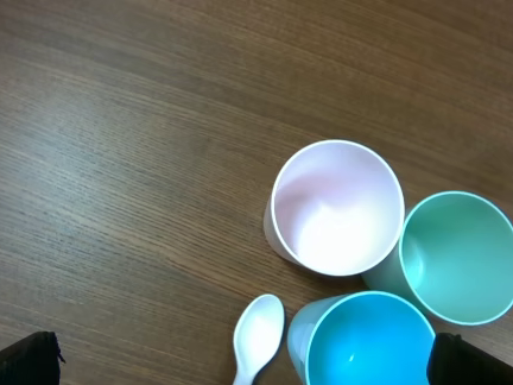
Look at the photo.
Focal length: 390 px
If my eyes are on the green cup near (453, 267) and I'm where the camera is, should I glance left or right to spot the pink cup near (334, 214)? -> left
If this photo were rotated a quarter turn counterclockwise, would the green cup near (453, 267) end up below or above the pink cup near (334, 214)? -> above
